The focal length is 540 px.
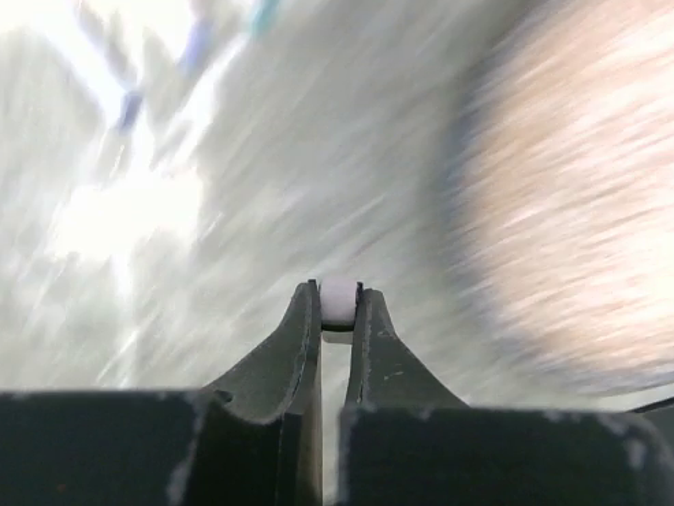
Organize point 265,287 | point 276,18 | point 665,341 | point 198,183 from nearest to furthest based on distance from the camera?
1. point 276,18
2. point 198,183
3. point 265,287
4. point 665,341

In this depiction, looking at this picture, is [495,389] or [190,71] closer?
[190,71]

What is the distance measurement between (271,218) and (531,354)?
164 millimetres

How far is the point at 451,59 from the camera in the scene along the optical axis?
241mm

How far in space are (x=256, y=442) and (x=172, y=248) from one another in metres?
0.228

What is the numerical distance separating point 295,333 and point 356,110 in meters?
0.162

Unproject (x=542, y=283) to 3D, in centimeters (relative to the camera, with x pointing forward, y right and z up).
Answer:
(29.0, 11.4, -1.7)

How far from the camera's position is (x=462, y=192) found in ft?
0.822

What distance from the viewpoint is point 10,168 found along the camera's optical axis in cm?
23.6

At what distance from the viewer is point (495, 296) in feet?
0.924

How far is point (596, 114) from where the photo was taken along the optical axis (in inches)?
9.94

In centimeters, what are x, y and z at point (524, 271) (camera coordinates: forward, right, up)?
(28.5, 10.2, -1.0)

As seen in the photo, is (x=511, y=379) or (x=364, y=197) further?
(x=511, y=379)

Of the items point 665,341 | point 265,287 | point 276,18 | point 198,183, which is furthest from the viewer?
point 665,341

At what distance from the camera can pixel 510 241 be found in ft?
0.903

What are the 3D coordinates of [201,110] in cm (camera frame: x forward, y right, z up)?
(23.6, -5.9, 6.3)

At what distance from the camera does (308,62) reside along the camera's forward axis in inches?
9.19

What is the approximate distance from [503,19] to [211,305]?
19.8cm

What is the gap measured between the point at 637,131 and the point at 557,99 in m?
0.051

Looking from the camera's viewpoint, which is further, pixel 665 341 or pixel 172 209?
pixel 665 341

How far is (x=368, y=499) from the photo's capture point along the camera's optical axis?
31 millimetres

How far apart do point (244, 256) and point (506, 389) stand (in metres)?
0.186

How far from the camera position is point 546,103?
0.246m
